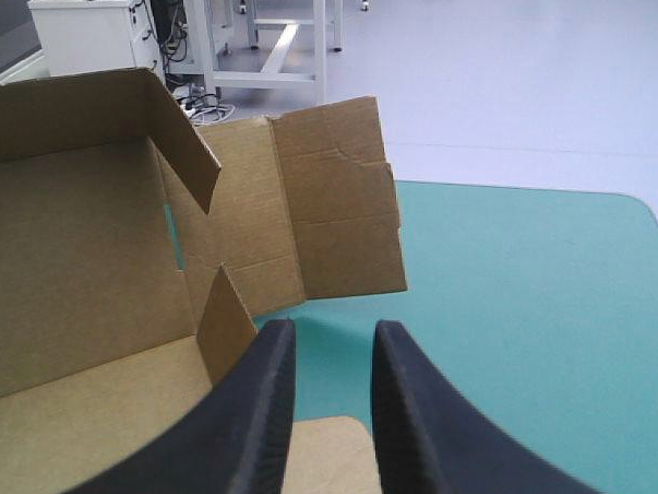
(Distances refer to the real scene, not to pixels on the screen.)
As the crow flies, the point at column 329, row 177 to the point at column 590, row 42 is 133.9 in.
For the point at column 379, row 446 versus the point at column 232, row 410, the deeper object is the point at column 379, row 446.
The distance from the camera to the point at column 283, row 307 exceeds that to the point at column 60, row 166 by 3.5 in.
The distance separating the point at column 283, row 307 and the point at column 60, row 166 is roughly 8.7 in.
Going straight from the point at column 379, row 446 to the point at column 232, row 410 covers 1.6 in.
The z-distance from the camera to the point at column 590, row 42 is 127.1 in.
Of the point at column 117, row 38 and the point at column 329, row 177, the more remote from the camera is the point at column 117, row 38.
